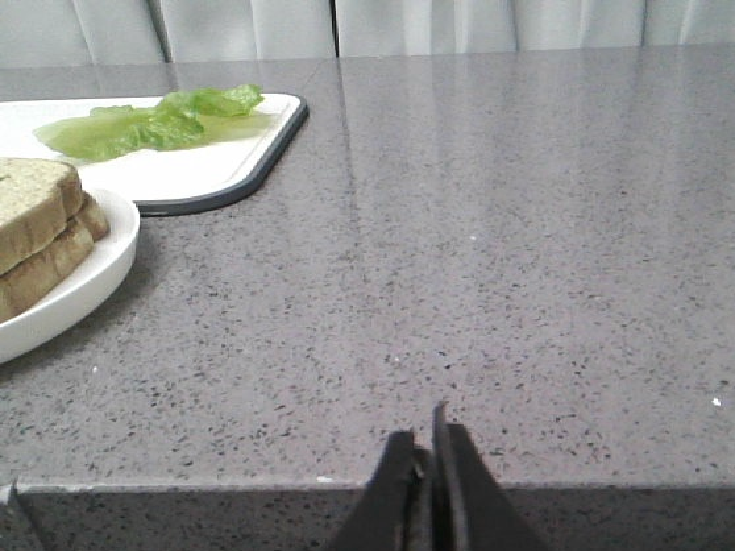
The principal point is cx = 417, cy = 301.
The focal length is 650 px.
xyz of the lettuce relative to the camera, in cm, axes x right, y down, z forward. -20.7, -11.8, 45.5
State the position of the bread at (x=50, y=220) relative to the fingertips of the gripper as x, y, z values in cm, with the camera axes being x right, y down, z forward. -16.6, -6.8, 17.5
